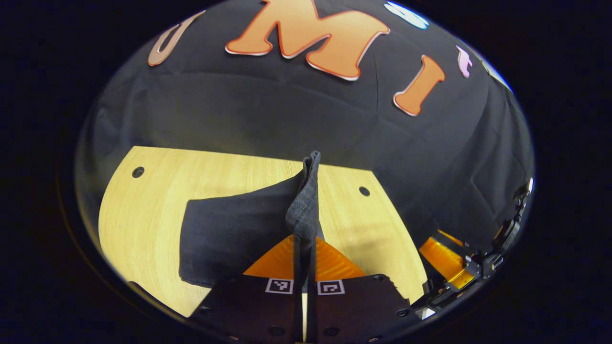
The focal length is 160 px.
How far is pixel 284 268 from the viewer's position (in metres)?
0.069

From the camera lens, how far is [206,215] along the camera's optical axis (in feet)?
0.841

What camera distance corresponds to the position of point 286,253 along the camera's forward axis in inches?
3.45

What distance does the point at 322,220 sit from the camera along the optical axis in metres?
0.403

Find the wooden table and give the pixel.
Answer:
(143,210)

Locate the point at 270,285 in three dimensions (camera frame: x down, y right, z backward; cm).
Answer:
(5.7, -1.6, -5.1)

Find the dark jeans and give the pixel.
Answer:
(239, 229)

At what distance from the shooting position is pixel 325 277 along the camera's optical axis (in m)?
0.062

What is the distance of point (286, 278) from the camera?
0.194ft

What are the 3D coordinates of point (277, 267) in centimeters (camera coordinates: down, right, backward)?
(5.9, -1.6, -7.0)

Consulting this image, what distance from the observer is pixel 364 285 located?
4.9 centimetres

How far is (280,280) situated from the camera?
0.184 ft
